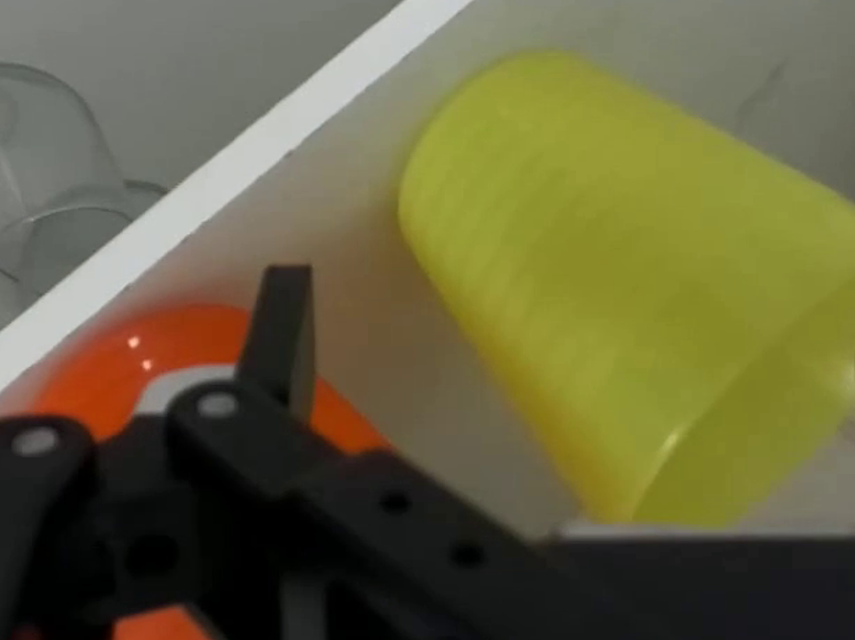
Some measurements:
approx. length of the yellow cup	9.6 centimeters.
the yellow cup measured width	6.7 centimeters.
the yellow cup depth value	17.5 centimeters.
